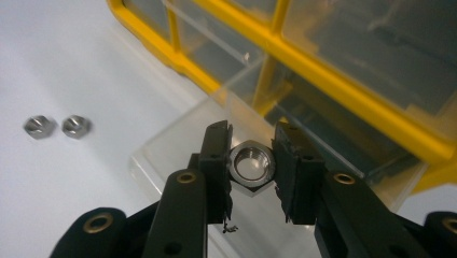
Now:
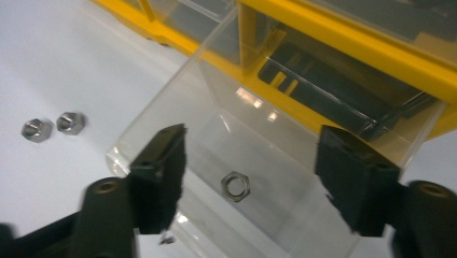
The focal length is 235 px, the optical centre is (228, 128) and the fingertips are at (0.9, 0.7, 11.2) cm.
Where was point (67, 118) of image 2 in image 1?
[74, 121]
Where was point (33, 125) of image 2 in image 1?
[38, 121]
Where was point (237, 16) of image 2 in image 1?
[261, 65]
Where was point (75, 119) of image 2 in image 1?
[82, 123]
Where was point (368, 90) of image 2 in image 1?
[359, 146]
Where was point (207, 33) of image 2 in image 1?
[231, 74]
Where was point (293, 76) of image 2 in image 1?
[295, 123]
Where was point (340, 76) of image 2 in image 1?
[336, 130]
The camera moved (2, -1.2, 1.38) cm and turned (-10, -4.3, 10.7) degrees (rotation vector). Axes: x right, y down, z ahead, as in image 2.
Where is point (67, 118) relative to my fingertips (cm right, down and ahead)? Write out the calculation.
Match in image 1: (74, 121)
Lens distortion: small
Corrected for the turn = (74, 121) rotated by (10, 4.3, -10.7) degrees = (94, 107)
Shift in x = 94 - 67 = 27 px
Pixels from centre = 94 - 228 = -134 px
Depth = (focal length * move right - pixels from centre * move ahead) / shift = (235 * 2 - (-134) * 1.38) / 27 = (470 - (-184.92)) / 27 = 654.92 / 27 = 24.3 cm
Right of the camera: about -16.8 cm
Down from the camera: about -1.0 cm
Offset = (right, down, depth) - fingertips = (-16.8, -1.0, 24.3) - (0.9, 0.7, 11.2) = (-17.7, -1.7, 13.1) cm
Between the fingers? no
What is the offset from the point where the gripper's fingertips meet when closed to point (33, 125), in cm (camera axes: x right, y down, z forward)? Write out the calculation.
Match in image 1: (38, 121)
Lens distortion: small
Corrected for the turn = (38, 121) rotated by (10, 4.3, -10.7) degrees = (62, 114)
Shift in x = 62 - 33 = 29 px
Pixels from centre = 62 - 228 = -166 px
Depth = (focal length * move right - pixels from centre * move ahead) / shift = (235 * 2 - (-166) * 1.38) / 29 = (470 - (-229.08)) / 29 = 699.08 / 29 = 24.1 cm
Right of the camera = (x - centre x) * depth / focal length = (33 - 228) * 24.1 / 235 = -20.0 cm
Down from the camera = (y - centre y) * depth / focal length = (125 - 128) * 24.1 / 235 = -0.3 cm
Offset = (right, down, depth) - fingertips = (-20.0, -0.3, 24.1) - (0.9, 0.7, 11.2) = (-20.9, -1.0, 12.9) cm
Between the fingers? no
